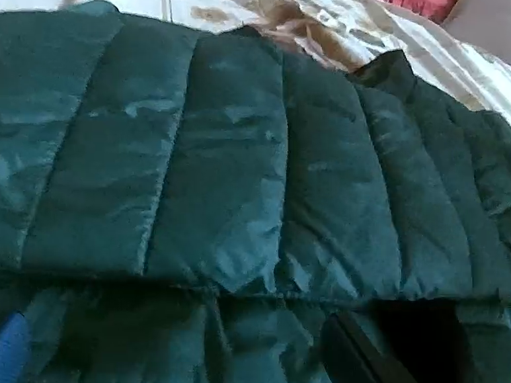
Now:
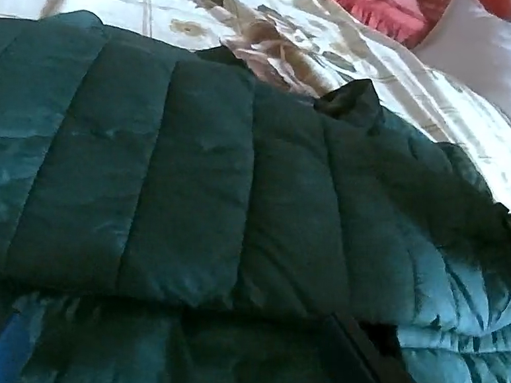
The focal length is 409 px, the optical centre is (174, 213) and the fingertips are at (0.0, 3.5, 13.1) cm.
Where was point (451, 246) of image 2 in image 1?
[503, 213]
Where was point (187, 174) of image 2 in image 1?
[216, 149]
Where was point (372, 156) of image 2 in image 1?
[412, 123]
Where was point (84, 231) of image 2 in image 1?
[106, 214]
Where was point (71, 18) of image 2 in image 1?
[87, 7]
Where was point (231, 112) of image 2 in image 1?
[260, 82]
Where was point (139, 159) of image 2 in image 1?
[163, 135]
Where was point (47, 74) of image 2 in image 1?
[61, 57]
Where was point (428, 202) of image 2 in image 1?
[473, 169]
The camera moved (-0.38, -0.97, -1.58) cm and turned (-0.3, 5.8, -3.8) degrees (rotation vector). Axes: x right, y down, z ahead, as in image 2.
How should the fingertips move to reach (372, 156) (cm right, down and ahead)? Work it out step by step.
In image 1: (412, 123)
Lens distortion: too large to triangulate
Depth by eye ≈ 23.4 cm
Right of the camera ≈ 12.5 cm
Down from the camera ≈ -3.6 cm
From the fingertips = (right, down, depth) - fingertips = (12.5, -3.6, 23.4) - (0.0, 3.5, 13.1) = (12.5, -7.1, 10.3) cm
Between the fingers? no
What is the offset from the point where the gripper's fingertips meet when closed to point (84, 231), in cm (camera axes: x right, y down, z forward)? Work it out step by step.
In image 1: (106, 214)
Lens distortion: small
Corrected for the turn = (106, 214) rotated by (0.3, -5.8, 3.8) degrees = (63, 206)
Parallax in y = 206 - 231 = -25 px
Pixels from centre = 206 - 213 = -7 px
Depth = (focal length · move down - pixels from centre · move ahead) / parallax = (409 · (-0.97) - (-7) · (-1.58)) / (-25) = (-396.73 - 11.06) / (-25) = -407.79 / (-25) = 16.3 cm
Right of the camera = (x - centre x) · depth / focal length = (84 - 174) · 16.3 / 409 = -3.6 cm
Down from the camera = (y - centre y) · depth / focal length = (231 - 213) · 16.3 / 409 = 0.7 cm
From the fingertips = (right, down, depth) - fingertips = (-3.6, 0.7, 16.3) - (0.0, 3.5, 13.1) = (-3.6, -2.8, 3.2) cm
Between the fingers? no
